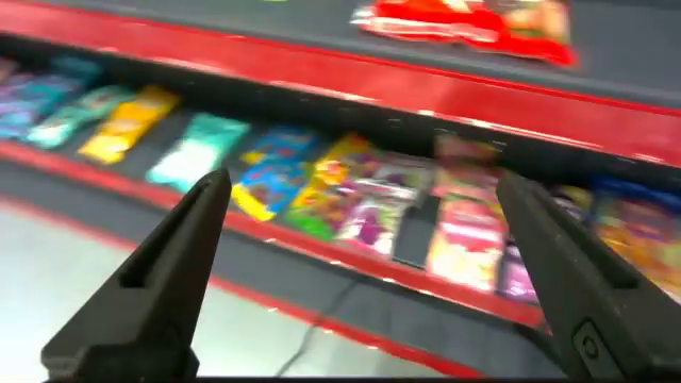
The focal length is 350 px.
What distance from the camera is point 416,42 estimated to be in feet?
1.01

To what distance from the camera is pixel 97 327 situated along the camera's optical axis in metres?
0.07

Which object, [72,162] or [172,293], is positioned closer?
[172,293]

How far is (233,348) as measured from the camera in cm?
101.5

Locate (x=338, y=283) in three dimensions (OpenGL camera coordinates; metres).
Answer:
(0.000, -0.245, -1.013)

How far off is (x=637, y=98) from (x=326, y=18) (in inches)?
10.61

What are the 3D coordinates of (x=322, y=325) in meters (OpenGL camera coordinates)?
(-0.045, -0.354, -0.982)

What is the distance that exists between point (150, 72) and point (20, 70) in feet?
1.19

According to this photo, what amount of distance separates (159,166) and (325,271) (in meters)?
0.53

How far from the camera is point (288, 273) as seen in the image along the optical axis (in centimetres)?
103.9

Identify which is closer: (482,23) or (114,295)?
(114,295)

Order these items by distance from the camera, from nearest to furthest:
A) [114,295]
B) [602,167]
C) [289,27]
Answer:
[114,295] → [289,27] → [602,167]

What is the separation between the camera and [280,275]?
3.409ft

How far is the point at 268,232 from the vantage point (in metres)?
0.69

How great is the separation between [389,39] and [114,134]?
2.461ft

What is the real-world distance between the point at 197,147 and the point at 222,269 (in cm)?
42.1

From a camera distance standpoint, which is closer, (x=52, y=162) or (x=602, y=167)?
(x=602, y=167)

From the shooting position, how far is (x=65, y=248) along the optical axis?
3.806 feet

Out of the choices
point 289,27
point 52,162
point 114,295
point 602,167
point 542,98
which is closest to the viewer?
point 114,295

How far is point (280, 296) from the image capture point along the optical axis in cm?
100.9

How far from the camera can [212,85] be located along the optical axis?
0.86m

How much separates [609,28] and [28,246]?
1570 mm

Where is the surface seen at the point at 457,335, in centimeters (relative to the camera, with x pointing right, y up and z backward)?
(31.2, -36.2, -92.5)
